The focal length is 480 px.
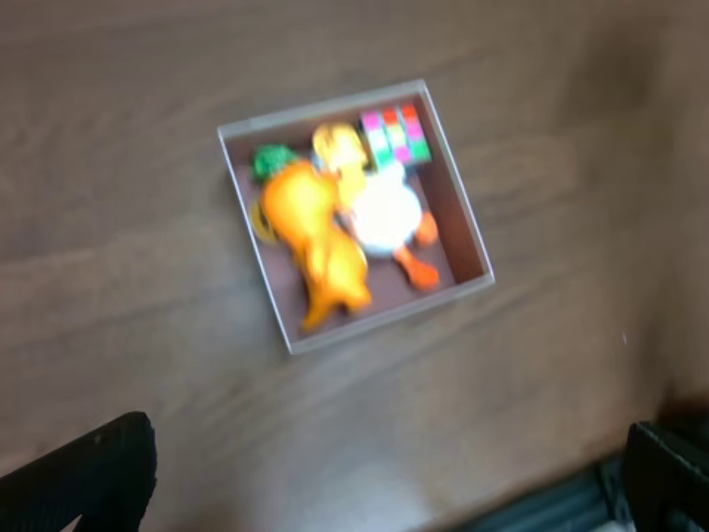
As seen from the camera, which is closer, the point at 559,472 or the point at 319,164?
the point at 319,164

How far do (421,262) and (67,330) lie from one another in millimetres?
340

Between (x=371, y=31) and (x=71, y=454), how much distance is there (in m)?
0.548

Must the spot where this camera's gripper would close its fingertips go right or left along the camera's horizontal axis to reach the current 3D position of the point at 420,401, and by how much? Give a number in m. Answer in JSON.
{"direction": "right", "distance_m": 0.062}

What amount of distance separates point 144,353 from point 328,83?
1.083 ft

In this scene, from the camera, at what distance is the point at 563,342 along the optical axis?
51.9cm

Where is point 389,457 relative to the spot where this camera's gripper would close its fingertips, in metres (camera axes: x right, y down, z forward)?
(0.029, 0.157, 0.380)

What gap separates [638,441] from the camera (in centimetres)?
8.6

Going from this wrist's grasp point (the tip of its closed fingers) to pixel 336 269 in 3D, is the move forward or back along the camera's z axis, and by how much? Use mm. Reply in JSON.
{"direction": "forward", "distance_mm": 325}

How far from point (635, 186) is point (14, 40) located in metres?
0.682

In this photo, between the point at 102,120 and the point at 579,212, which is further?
the point at 579,212

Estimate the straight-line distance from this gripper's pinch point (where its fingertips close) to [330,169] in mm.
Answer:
383

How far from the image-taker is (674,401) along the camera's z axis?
0.529m

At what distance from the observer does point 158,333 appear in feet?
1.516

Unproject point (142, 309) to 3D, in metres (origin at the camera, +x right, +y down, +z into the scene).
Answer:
(-0.197, 0.041, 0.463)

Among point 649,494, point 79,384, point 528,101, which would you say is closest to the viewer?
point 649,494

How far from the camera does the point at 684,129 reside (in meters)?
0.580

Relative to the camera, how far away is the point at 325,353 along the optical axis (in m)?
0.480

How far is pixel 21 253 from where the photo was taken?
1.496 ft

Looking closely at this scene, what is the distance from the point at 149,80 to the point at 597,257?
0.519 m

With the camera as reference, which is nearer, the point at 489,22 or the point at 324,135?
the point at 324,135

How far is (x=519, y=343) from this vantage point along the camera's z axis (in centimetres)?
51.1

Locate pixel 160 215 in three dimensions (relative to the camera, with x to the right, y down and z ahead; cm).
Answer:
(-18.6, -4.9, 47.7)

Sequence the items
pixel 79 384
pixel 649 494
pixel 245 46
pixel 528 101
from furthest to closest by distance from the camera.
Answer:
pixel 528 101 → pixel 245 46 → pixel 79 384 → pixel 649 494

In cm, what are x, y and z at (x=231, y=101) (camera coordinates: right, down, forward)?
(-12.5, -16.9, 50.3)

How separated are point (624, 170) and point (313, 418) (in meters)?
0.461

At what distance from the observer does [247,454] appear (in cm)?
45.8
